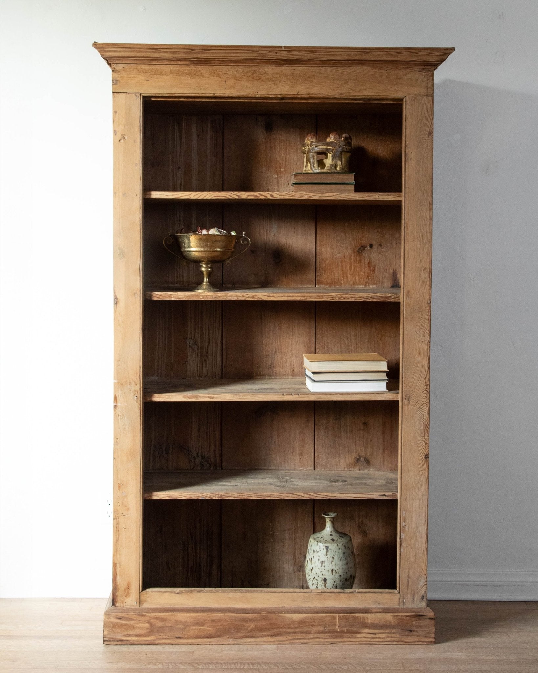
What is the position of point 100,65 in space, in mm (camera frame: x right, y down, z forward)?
(-661, -1062, 2508)

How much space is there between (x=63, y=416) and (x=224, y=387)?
727 millimetres

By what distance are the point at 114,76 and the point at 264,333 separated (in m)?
1.06

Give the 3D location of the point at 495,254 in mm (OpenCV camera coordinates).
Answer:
(915, -331, 2584)

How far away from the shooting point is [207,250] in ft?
7.41

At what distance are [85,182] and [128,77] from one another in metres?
0.54

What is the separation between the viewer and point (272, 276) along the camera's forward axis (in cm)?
251

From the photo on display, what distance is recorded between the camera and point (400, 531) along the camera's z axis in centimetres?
222

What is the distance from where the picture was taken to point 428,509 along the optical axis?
2.39 meters

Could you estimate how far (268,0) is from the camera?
99.3 inches

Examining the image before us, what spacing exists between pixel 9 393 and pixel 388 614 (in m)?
1.67

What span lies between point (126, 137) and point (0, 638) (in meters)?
1.79

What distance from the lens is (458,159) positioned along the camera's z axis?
2.56 metres

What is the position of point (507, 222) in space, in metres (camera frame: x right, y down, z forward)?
(0.96, -0.46, 2.58)

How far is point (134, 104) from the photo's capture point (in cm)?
215

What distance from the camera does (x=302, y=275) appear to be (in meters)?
2.51

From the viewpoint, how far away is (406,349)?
219 cm

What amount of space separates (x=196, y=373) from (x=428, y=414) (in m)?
0.90
